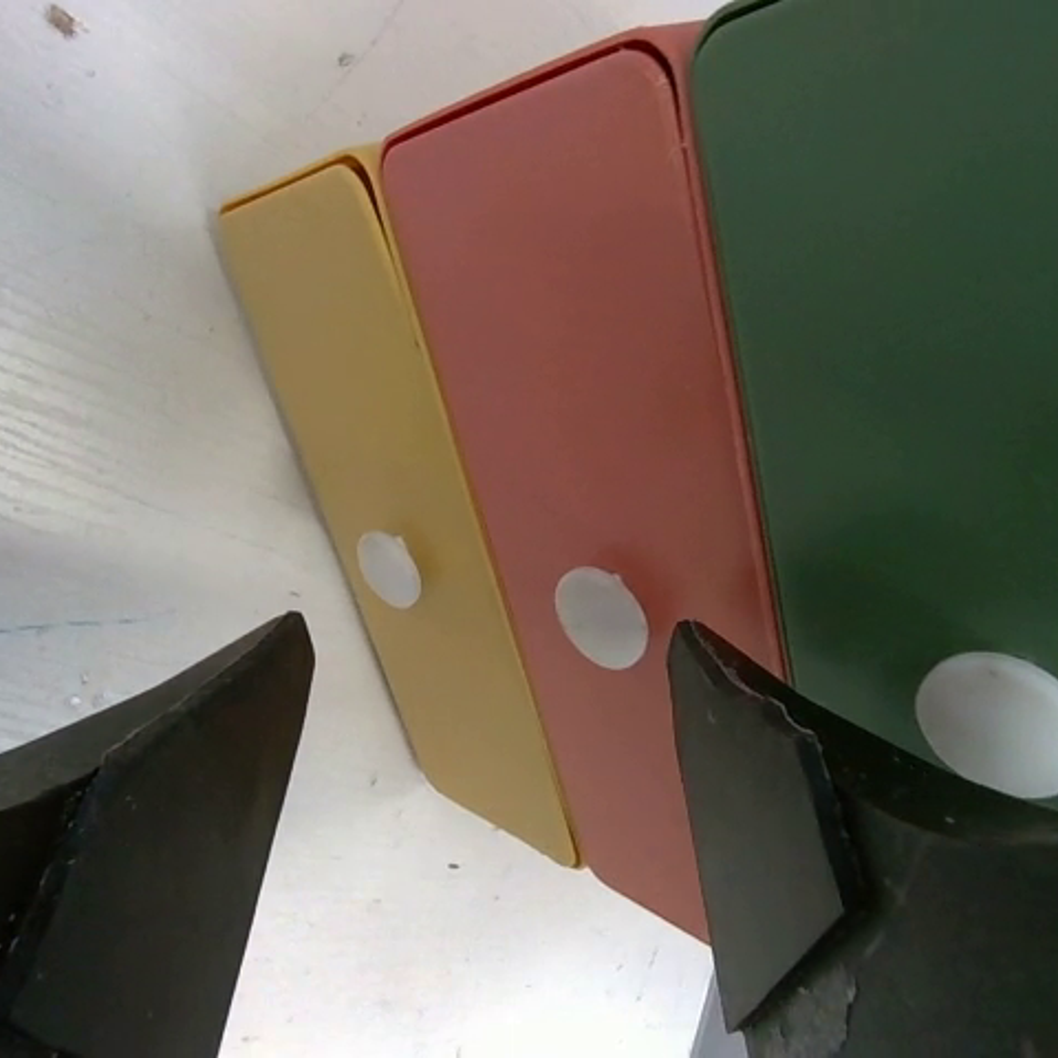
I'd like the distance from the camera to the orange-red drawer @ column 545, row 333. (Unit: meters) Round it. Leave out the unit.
0.15
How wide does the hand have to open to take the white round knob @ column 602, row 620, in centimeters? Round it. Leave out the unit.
2
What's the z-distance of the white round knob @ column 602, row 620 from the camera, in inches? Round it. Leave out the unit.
7
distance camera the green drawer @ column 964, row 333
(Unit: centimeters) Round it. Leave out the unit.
10
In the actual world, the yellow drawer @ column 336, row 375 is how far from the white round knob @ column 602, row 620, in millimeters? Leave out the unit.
89
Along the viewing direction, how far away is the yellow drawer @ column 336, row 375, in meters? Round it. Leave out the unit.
0.20
